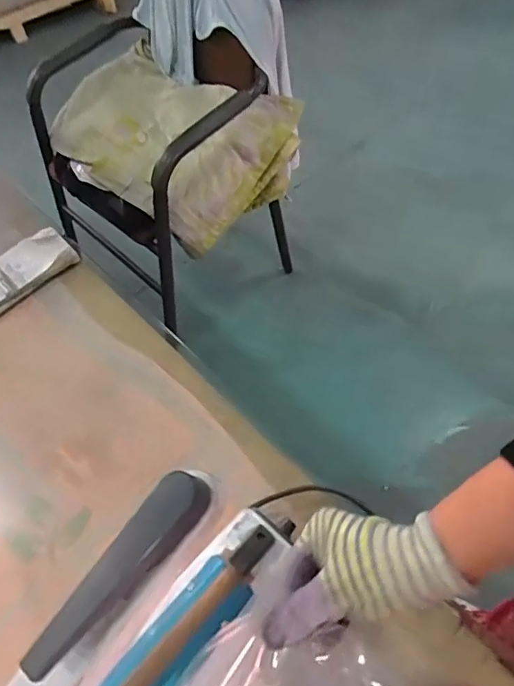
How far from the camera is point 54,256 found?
0.743 metres

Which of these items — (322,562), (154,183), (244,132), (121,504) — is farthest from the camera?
(244,132)

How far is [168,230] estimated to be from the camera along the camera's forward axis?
43.62 inches

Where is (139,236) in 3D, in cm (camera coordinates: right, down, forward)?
(-26.7, -24.3, 116.3)

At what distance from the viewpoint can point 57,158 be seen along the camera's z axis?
1.318 m

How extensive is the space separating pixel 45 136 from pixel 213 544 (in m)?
1.220

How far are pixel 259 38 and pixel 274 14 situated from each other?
0.064 m

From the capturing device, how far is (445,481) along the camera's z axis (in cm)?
127.9

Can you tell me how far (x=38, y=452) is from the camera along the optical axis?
591 millimetres

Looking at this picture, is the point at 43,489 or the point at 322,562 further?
the point at 43,489

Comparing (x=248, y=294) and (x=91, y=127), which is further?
(x=248, y=294)

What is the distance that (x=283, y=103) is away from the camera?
115.5 centimetres

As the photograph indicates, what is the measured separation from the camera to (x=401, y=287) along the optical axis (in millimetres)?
1735

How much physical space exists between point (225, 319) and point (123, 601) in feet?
4.618

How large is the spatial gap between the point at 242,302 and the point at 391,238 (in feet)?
1.746

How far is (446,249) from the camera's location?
1686mm

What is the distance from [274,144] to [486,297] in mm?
979

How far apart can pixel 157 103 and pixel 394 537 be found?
4.086 ft

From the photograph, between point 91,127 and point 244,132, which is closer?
point 244,132

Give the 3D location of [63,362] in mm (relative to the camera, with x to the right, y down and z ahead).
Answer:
(-244, 24, 654)

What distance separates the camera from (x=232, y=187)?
3.907 feet

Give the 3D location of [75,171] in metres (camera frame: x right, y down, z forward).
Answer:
(-0.434, -0.411, 1.216)

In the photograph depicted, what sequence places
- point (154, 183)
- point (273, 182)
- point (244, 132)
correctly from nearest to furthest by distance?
1. point (154, 183)
2. point (244, 132)
3. point (273, 182)
